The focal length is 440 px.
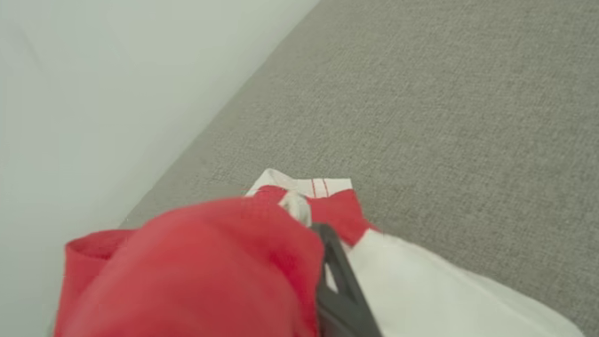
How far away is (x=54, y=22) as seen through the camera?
1.104 ft

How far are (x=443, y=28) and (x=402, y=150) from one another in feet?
0.345

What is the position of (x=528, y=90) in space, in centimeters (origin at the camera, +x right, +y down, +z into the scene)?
(11.8, -4.0, 23.9)

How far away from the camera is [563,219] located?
18.6cm

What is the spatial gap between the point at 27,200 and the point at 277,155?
231 millimetres

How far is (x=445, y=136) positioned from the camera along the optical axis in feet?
0.792

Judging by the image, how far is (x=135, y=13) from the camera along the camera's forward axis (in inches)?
14.81

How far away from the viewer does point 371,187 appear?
0.240 m

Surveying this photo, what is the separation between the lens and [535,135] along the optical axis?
0.219 metres

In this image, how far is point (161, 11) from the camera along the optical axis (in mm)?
390

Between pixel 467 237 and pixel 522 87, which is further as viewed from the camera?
pixel 522 87

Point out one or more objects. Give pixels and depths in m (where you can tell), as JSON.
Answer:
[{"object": "red clothing", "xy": [199, 306]}, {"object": "seat", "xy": [589, 84], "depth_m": 0.225}]

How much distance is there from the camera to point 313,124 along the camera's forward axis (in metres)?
0.298

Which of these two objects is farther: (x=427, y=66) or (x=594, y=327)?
(x=427, y=66)

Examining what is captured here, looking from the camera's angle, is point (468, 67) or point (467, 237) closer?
point (467, 237)

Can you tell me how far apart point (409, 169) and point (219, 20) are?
27.2 centimetres

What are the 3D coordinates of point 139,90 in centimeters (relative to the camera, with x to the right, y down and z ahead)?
(-14.4, -7.1, 39.9)

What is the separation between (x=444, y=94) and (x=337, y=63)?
0.311 ft
